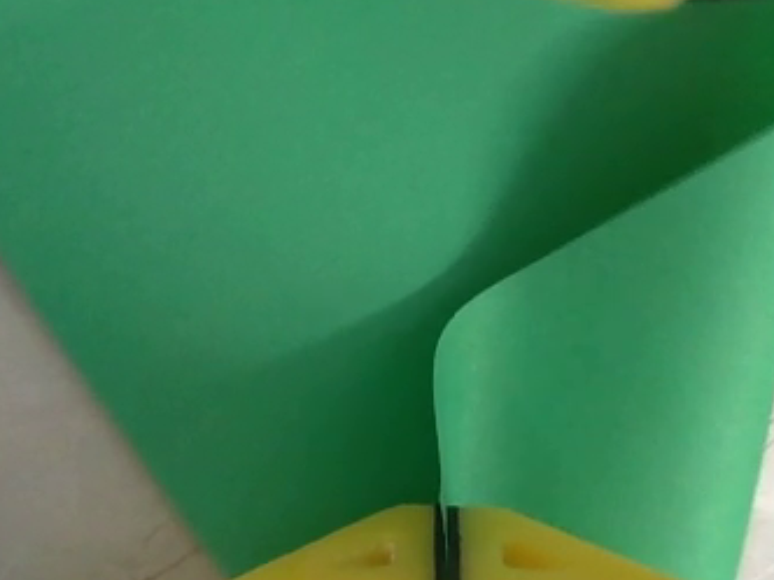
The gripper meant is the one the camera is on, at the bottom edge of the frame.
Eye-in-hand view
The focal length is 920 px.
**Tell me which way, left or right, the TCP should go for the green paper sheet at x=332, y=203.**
Left, I think.

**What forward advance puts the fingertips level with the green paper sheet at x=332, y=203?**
Roughly 1.4 centimeters ahead of the tips.

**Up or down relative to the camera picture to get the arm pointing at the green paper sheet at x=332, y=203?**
Needs to go up.

